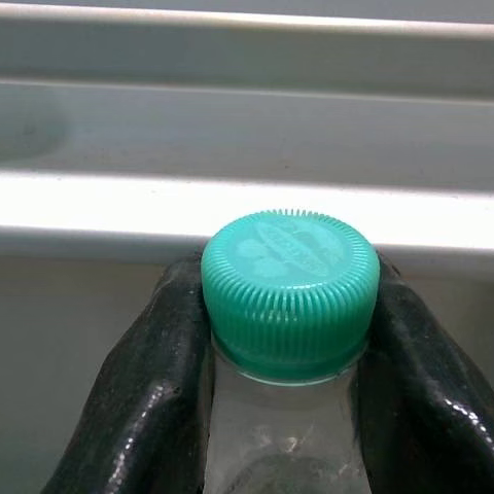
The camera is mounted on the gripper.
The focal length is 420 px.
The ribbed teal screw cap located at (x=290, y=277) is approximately 3 centimetres in width.
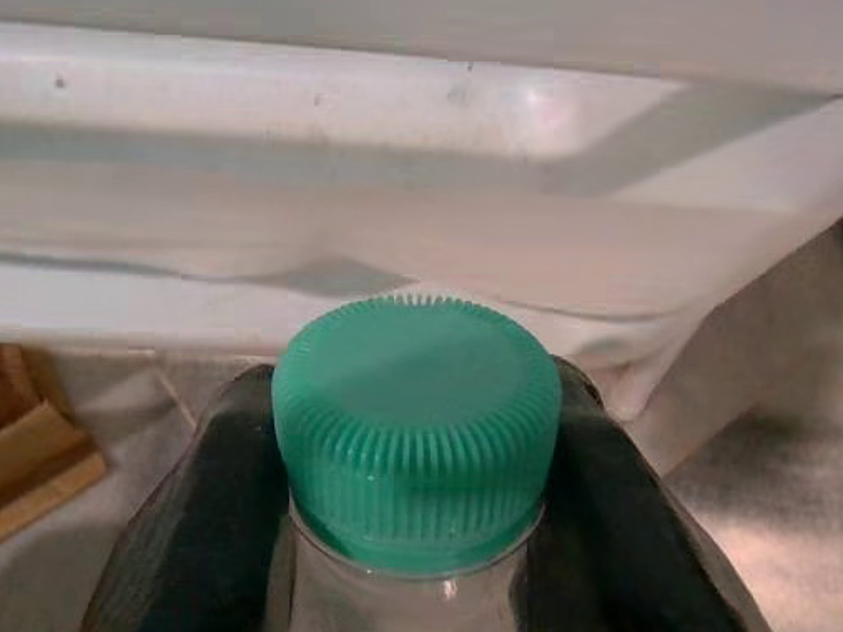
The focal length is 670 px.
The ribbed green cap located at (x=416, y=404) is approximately 3 centimetres in width.
